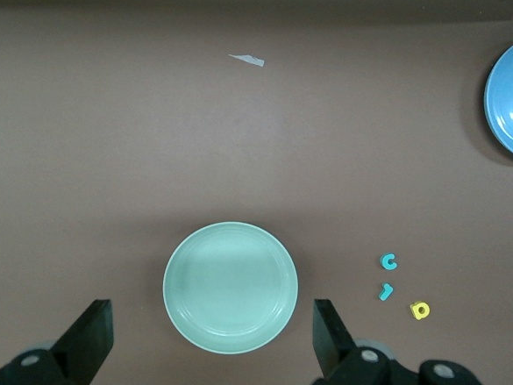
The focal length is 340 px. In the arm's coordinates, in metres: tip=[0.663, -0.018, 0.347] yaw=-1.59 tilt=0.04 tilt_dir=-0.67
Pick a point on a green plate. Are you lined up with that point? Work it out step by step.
Green plate: at (231, 287)
Going straight down, the gripper lands at: (223, 206)
Error right in the image ≈ 0.008 m
Error up in the image ≈ -0.124 m
Image right, in the arm's axes = (cos(yaw), sin(yaw)) = (cos(-1.59), sin(-1.59)) = (-0.019, -1.000)
Image up, in the arm's axes = (-sin(yaw), cos(yaw)) = (1.000, -0.019)
Move = error right × image right + error up × image up = 0.008 × (-0.019, -1.000) + (-0.124) × (1.000, -0.019) = (-0.124, -0.006) m
New position = tip + move = (0.663, -0.018) + (-0.124, -0.006) = (0.539, -0.024) m
Length of the move = √((-0.124)² + (-0.006)²) = 0.124 m
Lined up (within 0.02 m)? 0.124 ≥ 0.02, so no
